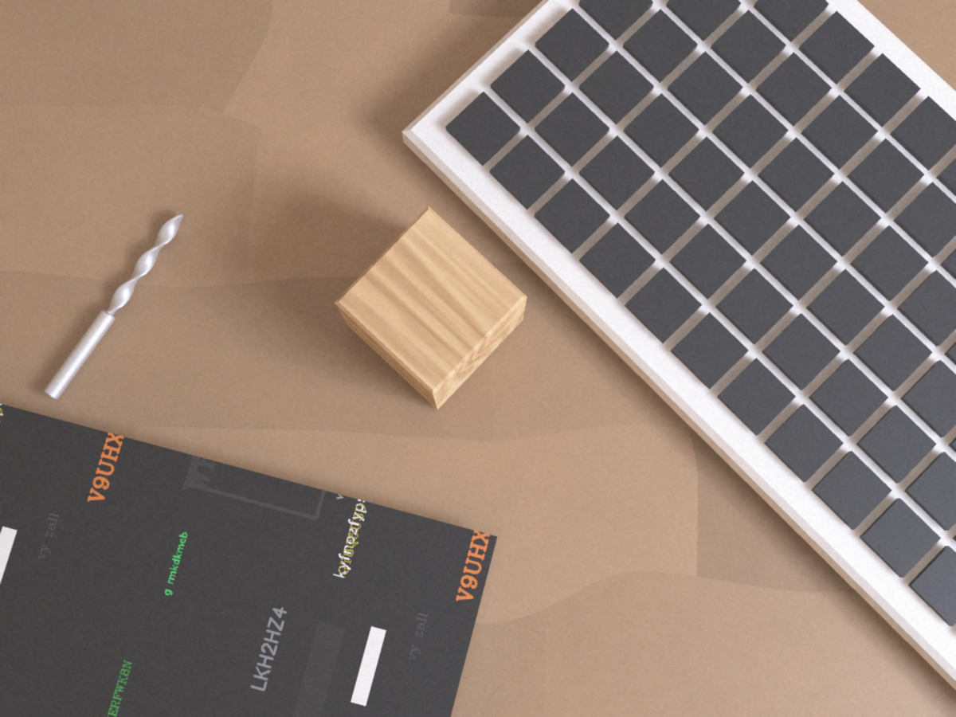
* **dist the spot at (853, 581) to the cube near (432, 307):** 14.5 cm
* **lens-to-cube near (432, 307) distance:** 34.5 cm
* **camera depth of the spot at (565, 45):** 37.8 cm
